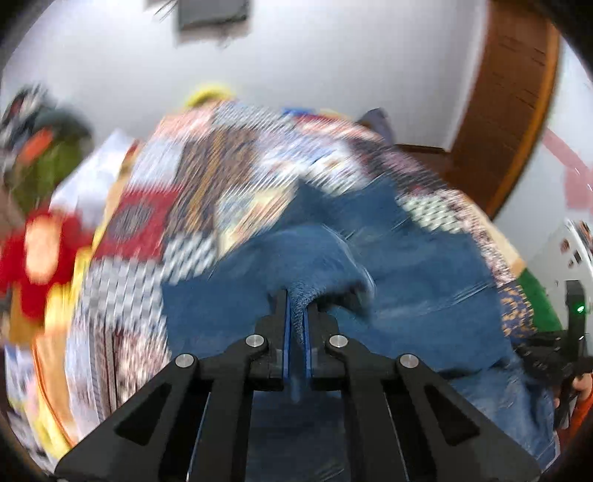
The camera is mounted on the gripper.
Q: which one is more distant point (385, 58) or point (118, 285)
Format: JSON
A: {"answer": "point (385, 58)"}
Q: If you measured from the camera, would point (214, 115) or point (490, 277) be closer? Format: JSON
A: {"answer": "point (490, 277)"}
Q: Going by depth from the camera, is point (237, 56) the nearer one relative to point (435, 177)? Format: JSON
A: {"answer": false}
